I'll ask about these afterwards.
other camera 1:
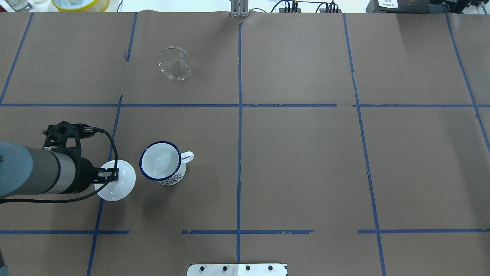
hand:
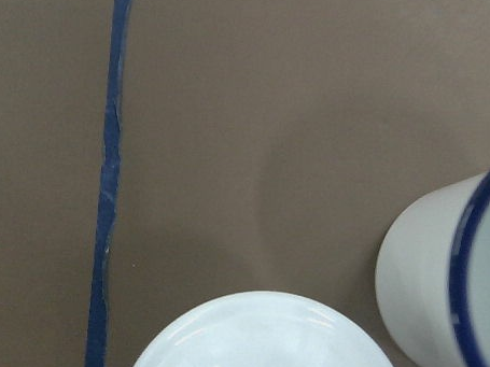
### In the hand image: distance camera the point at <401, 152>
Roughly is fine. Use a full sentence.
The depth of the point at <401, 152> is 10in.

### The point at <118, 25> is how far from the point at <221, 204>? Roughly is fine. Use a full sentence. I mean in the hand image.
The straight-line distance between the point at <221, 204> and the point at <118, 25> is 4in.

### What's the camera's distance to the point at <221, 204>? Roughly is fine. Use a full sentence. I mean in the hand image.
From where the picture was taken, the point at <221, 204> is about 10in away.

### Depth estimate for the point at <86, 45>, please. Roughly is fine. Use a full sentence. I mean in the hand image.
Seen from the camera, the point at <86, 45> lies at a depth of 10in.

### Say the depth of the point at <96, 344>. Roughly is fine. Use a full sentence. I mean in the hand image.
The point at <96, 344> is at a depth of 9in.

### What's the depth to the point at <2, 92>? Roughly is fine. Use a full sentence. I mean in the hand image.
From the lens, the point at <2, 92> is about 10in away.

